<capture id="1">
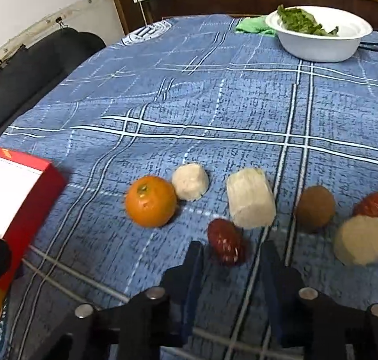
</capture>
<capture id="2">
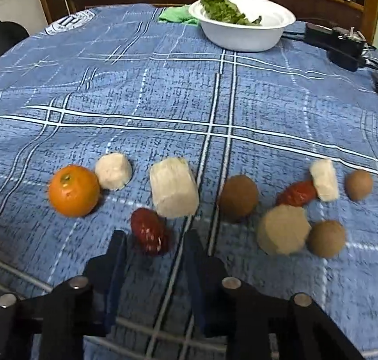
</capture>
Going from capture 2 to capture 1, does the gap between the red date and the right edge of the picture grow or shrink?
shrink

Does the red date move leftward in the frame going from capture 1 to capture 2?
yes

